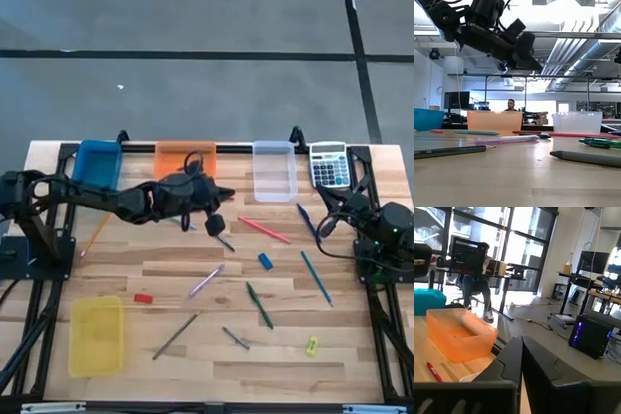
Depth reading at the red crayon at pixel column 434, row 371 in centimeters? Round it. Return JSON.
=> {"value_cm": 38}
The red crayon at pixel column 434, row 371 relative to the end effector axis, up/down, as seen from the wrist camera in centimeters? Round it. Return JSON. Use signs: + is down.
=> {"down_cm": 19}
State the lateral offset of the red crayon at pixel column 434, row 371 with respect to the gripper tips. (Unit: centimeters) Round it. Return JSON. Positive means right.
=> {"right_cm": -16}
